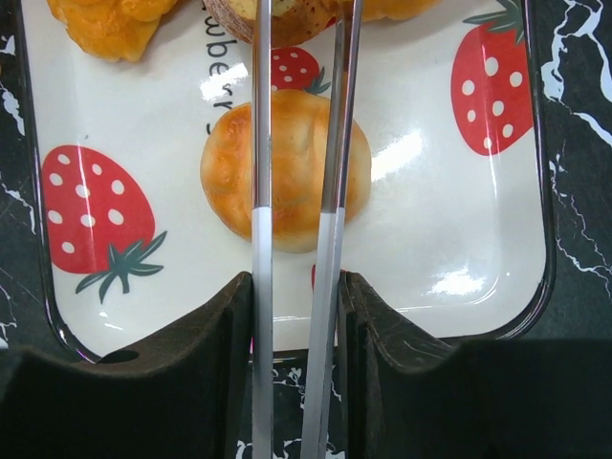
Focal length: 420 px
please estimate depth for the spot at pixel (520,165)
(Unit: cm) Just the number.
Answer:
21.0
Give the 3D distance separating the spot at pixel (201,104) and the spot at pixel (520,165). (Unit: cm) Just the number.
Answer:
17.3
what is distance of the spot at pixel (580,127) to the camera
(Unit: cm) Just the number.
Answer:
21.3
Determine whether the spot at pixel (152,374) is located at a distance greater than 4 cm from the camera. (yes/no)
Answer:
yes
How far would I have to move to get from the spot at pixel (421,46) to the spot at pixel (13,186) in a straight line? (Unit: cm) Just the number.
Answer:
24.1
Would you say the spot at pixel (13,186) sits under 10 cm away from the camera? (yes/no)
Answer:
no
How far from the camera would you say the spot at pixel (556,74) is? (Unit: cm) Just the number.
Answer:
21.5
what depth is the spot at pixel (421,46) at
(Unit: cm) Just the number.
Answer:
21.7
